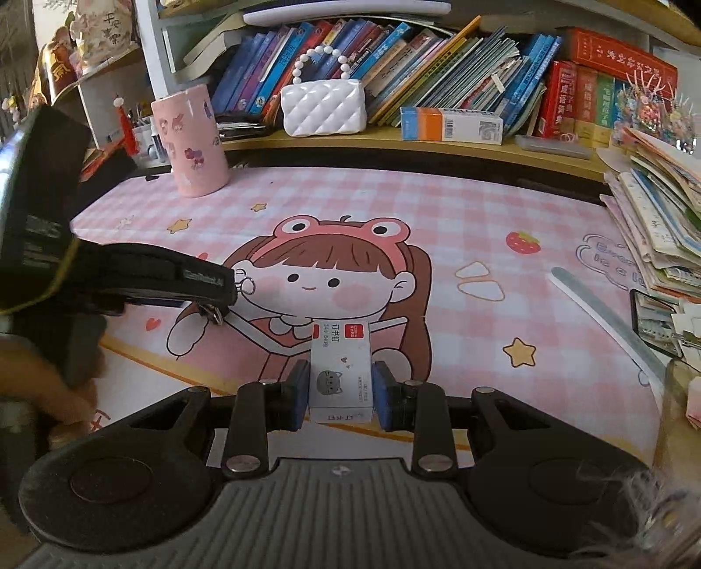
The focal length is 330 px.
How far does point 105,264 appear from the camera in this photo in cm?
12.4

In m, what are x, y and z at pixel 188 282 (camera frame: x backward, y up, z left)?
(-0.156, 0.004, 0.078)

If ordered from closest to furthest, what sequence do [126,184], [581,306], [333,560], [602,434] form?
[333,560] → [602,434] → [581,306] → [126,184]

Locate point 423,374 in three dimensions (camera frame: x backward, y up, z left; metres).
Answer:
(-0.202, -0.054, -0.054)

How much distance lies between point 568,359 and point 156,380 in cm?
30.6

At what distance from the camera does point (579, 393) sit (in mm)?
169

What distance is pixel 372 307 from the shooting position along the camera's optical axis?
0.250 metres

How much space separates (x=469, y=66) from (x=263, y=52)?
34.0 centimetres

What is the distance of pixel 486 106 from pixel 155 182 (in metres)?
0.605

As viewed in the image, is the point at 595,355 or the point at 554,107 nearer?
the point at 595,355

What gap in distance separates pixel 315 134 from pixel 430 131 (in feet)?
0.567

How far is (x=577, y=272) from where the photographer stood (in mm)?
252

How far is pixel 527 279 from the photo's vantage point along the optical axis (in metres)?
0.254

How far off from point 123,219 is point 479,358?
0.535 m

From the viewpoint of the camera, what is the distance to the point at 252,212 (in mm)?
386

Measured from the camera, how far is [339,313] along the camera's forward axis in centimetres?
24.9

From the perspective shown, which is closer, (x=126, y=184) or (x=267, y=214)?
(x=267, y=214)

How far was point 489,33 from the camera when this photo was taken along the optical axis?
330mm

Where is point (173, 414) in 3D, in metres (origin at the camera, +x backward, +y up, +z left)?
(-0.076, -0.033, 0.045)

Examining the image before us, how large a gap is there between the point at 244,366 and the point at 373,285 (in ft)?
0.397

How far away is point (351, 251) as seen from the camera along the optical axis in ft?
1.004

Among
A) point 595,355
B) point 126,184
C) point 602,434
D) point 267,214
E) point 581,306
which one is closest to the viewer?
point 602,434

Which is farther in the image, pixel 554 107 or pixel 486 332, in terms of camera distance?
pixel 554 107
